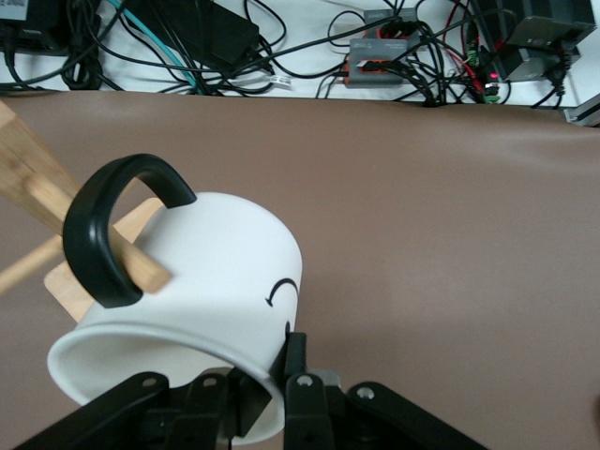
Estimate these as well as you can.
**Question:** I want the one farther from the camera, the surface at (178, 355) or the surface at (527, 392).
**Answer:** surface at (527, 392)

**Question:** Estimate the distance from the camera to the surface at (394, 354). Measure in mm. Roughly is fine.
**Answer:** 471

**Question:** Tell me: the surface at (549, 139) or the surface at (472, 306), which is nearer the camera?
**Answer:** surface at (472, 306)

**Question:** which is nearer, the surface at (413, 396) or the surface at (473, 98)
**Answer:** surface at (413, 396)

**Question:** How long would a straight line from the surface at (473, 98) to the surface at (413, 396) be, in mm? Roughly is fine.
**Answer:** 487

